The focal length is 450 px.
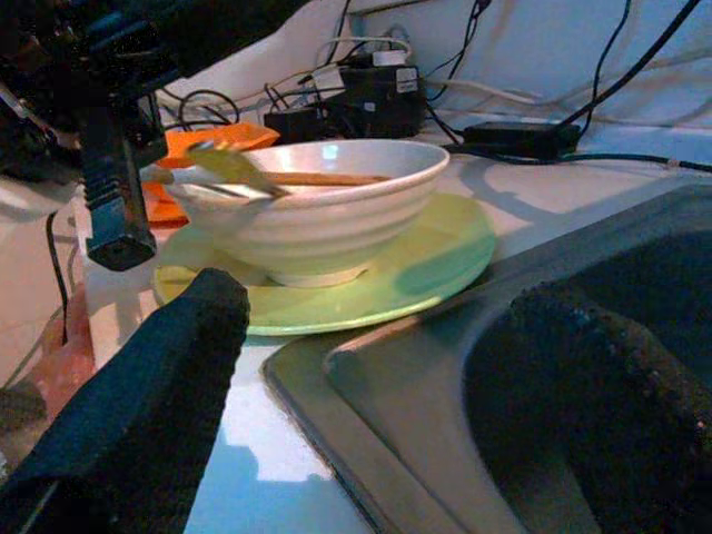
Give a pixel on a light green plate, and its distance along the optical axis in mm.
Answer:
[439,261], 263 mm

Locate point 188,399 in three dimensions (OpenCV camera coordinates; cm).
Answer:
(-2.5, 2.1, 6.9)

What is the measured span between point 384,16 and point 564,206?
549 mm

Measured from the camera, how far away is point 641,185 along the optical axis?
40.3 cm

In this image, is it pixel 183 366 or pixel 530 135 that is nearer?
pixel 183 366

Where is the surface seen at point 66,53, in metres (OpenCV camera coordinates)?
(-0.089, -0.065, 0.140)

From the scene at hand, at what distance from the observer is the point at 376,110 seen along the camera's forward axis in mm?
674

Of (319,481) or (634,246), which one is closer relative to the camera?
(319,481)

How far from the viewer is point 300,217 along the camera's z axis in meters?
0.194

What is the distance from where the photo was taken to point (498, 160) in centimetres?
51.8

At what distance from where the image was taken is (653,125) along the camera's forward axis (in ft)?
1.506

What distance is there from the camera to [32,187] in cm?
16.4

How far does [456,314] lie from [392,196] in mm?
78

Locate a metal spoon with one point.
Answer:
(228,167)

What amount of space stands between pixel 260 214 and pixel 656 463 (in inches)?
6.39

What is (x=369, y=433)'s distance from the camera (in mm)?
167

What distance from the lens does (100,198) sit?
14.5 centimetres

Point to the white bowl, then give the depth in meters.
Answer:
(306,213), 0.192 meters

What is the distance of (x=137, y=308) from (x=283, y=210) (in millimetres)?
135

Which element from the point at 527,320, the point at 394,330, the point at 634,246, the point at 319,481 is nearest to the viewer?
the point at 527,320
